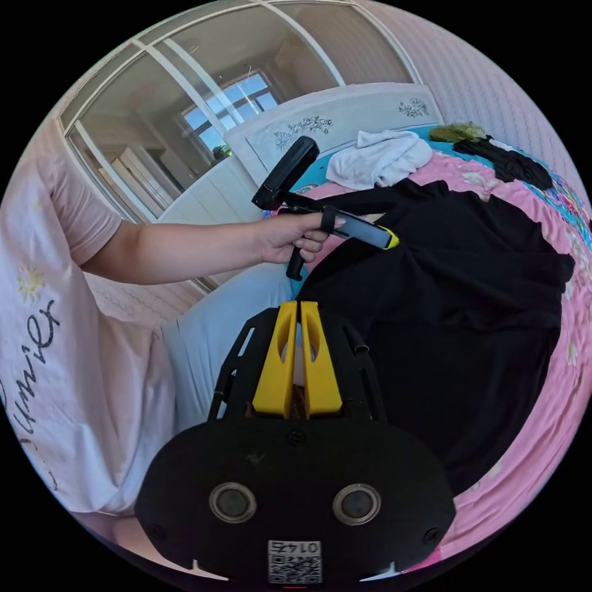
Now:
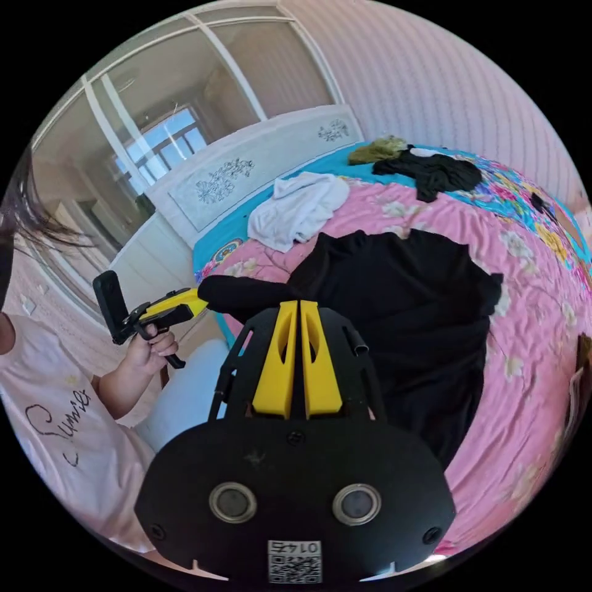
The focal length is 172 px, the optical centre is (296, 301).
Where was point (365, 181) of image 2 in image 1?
[446, 154]
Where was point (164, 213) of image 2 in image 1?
[240, 156]
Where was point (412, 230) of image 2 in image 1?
[492, 196]
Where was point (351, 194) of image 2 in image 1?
[433, 159]
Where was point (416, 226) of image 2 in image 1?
[495, 194]
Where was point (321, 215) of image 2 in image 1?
[404, 166]
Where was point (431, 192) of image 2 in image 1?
[509, 176]
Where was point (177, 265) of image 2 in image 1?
[244, 209]
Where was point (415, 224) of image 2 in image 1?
[495, 194]
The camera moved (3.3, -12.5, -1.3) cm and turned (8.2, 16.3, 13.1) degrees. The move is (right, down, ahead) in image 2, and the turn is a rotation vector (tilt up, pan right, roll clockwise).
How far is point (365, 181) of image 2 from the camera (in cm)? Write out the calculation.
In image 1: (446, 154)
Lens distortion: too large to triangulate
Depth ≈ 63.3 cm
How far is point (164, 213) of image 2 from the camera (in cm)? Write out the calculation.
In image 1: (240, 156)
Lens distortion: too large to triangulate
Depth ≈ 76.5 cm
